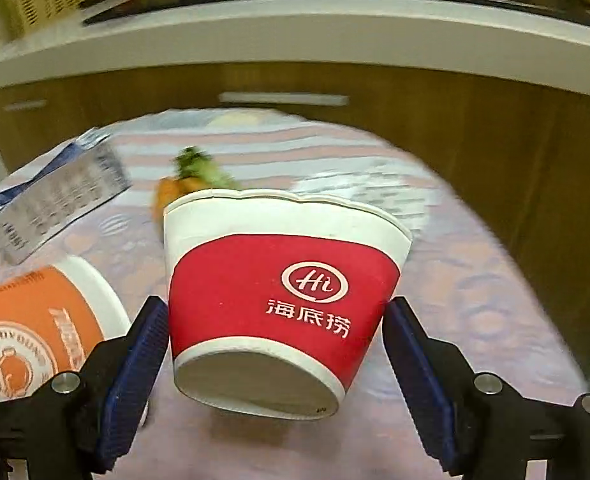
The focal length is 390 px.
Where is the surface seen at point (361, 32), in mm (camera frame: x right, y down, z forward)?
(63, -188, 320)

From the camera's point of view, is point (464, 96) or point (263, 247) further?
point (464, 96)

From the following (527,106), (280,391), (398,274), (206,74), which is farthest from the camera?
(206,74)

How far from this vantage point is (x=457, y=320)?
0.216m

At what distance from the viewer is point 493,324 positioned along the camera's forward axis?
0.210m

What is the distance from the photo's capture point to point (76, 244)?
286mm

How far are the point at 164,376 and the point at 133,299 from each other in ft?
0.207

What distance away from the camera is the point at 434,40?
11.95 inches

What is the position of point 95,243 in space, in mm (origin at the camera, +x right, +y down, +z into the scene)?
(-159, 5, 285)

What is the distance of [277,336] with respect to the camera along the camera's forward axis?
0.332ft

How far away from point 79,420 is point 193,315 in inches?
1.88

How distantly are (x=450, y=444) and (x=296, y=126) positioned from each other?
1.087ft

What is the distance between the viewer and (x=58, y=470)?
0.050 m

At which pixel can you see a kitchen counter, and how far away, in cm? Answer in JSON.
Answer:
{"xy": [344, 31], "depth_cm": 32.4}

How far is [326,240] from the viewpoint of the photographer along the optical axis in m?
0.130

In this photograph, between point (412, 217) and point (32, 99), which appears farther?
point (32, 99)

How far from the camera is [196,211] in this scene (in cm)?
13.8

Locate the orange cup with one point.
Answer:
(25, 337)

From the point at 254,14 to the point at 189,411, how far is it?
0.348 meters
